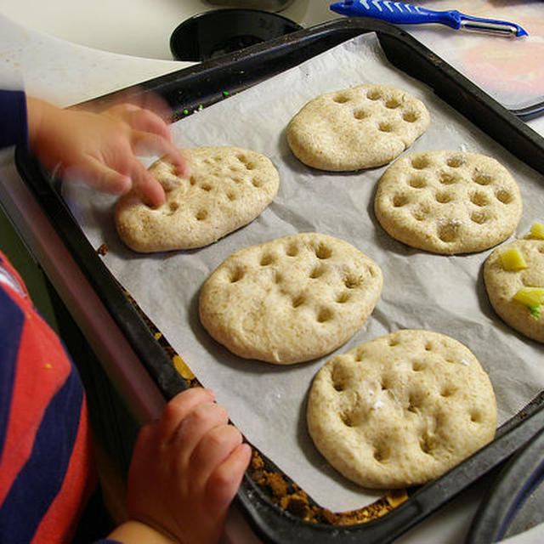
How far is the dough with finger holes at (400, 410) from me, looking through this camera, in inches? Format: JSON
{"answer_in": 24}
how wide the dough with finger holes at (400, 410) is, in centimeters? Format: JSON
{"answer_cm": 11}
